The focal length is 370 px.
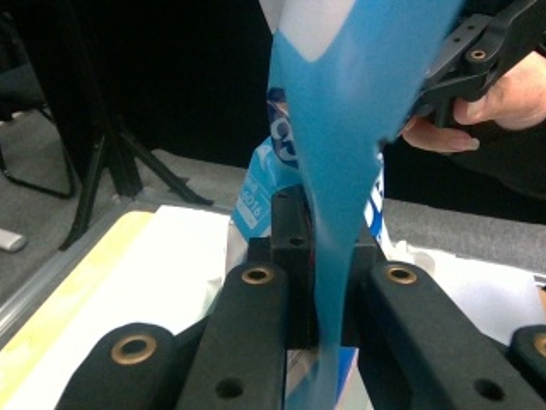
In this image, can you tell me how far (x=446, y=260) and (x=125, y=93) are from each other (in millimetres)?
1356

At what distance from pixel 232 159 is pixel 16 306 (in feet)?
2.941

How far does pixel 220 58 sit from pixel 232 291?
1287mm

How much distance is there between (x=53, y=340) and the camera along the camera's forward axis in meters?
0.407

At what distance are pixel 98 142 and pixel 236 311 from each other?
1.495 meters

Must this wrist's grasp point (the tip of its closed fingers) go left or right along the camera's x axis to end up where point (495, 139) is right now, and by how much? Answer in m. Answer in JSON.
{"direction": "right", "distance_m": 0.143}

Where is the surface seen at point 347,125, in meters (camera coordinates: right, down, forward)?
(0.012, -0.013, 0.061)

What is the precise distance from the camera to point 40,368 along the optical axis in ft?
1.196

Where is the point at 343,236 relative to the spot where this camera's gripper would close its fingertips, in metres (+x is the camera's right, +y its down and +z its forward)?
(0.003, -0.002, -0.046)

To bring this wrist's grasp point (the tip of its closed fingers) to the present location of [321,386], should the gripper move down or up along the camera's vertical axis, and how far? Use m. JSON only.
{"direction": "down", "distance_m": 0.034}

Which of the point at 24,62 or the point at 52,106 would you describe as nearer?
the point at 52,106

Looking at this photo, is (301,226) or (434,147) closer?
(301,226)

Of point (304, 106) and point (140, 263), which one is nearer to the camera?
point (304, 106)

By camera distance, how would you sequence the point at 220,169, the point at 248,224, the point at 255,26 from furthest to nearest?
the point at 220,169, the point at 255,26, the point at 248,224

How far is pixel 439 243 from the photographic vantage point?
1.308 meters

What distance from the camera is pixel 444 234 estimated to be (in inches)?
52.83

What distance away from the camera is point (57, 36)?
1138 millimetres

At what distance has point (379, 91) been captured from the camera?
0.171 feet

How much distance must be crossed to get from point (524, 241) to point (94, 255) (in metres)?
1.409

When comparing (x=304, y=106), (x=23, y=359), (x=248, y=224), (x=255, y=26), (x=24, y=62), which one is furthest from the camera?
(x=24, y=62)

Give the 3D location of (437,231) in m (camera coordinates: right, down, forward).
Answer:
(0.605, 0.097, 1.357)

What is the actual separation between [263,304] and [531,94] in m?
0.233

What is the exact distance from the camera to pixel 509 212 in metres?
1.259

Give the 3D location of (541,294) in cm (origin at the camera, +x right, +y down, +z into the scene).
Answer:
(32.5, 10.8, 44.4)

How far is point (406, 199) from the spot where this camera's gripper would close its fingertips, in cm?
132.9

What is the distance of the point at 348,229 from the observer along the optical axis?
0.065 m

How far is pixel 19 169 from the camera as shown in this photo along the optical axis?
1.736 metres
